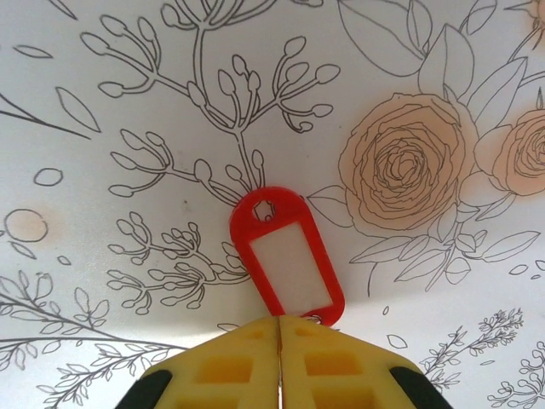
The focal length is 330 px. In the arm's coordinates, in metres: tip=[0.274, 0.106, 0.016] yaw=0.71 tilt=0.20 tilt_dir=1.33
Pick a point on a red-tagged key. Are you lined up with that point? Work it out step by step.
Red-tagged key: pixel (287, 256)
Spot straight below the gripper: (275, 317)
Gap right in the image ≈ 0.003 m
Gap up in the image ≈ 0.019 m
Image right, in the arm's axes = (cos(yaw), sin(yaw)) = (cos(0.71), sin(0.71)) = (0.758, 0.652)
Image up, in the arm's axes = (-sin(yaw), cos(yaw)) = (-0.652, 0.758)
Move = gap right × image right + gap up × image up = 0.003 × (0.758, 0.652) + 0.019 × (-0.652, 0.758) = (-0.010, 0.016) m
New position = tip + move = (0.274, 0.106) + (-0.010, 0.016) = (0.264, 0.122) m
Distance to move = √((-0.010)² + 0.016²) = 0.019 m
Lined up (within 0.02 m)? 0.019 < 0.02, so yes
